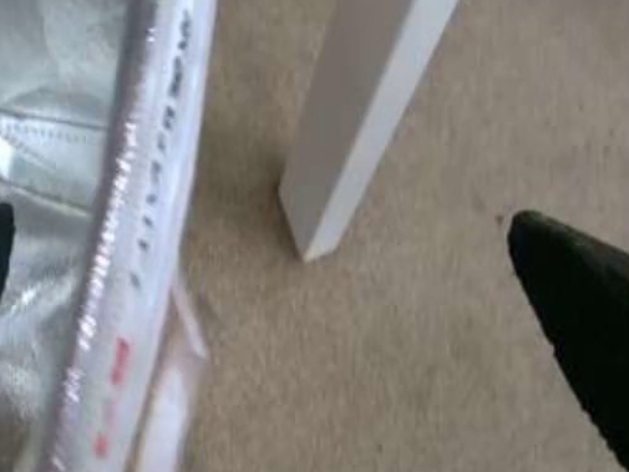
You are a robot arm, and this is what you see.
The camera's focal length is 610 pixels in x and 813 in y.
The surface at 378,292 is at a depth of 41.5 cm.
The estimated depth of the surface at 553,407 from the camera is 42.2 cm.
The distance separating the surface at 378,292 and the surface at 315,292 is roughly 4.2 cm.
